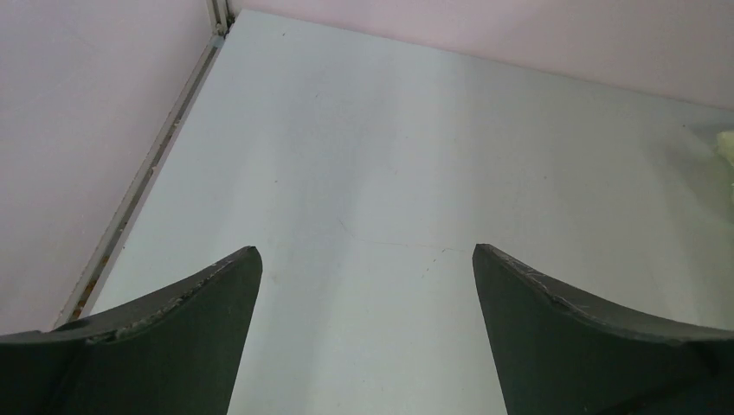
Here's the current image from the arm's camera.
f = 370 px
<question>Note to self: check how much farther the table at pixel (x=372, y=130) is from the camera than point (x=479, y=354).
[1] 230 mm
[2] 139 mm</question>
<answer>[2]</answer>
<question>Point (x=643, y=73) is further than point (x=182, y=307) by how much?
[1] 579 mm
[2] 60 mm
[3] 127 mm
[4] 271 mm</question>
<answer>[1]</answer>
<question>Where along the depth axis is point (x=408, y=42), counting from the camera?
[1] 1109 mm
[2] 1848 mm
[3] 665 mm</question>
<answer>[3]</answer>
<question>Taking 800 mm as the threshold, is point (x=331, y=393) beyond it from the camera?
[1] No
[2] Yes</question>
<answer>[1]</answer>
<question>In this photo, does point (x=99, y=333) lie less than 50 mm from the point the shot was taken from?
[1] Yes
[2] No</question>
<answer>[2]</answer>
